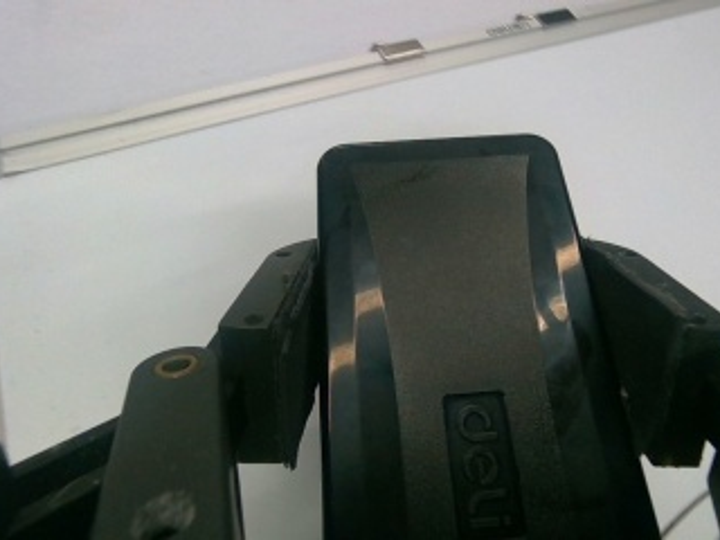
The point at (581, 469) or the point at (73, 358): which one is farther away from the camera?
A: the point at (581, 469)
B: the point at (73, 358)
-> B
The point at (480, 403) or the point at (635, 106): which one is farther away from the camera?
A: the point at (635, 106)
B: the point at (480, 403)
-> A
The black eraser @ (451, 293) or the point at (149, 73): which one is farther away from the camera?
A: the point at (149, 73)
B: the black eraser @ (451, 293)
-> A
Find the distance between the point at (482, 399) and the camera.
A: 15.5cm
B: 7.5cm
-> B
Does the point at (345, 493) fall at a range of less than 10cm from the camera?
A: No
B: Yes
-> B
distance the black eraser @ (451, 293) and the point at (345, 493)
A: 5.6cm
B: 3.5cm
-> B
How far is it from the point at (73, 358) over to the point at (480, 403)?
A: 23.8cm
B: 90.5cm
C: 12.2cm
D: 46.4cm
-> C
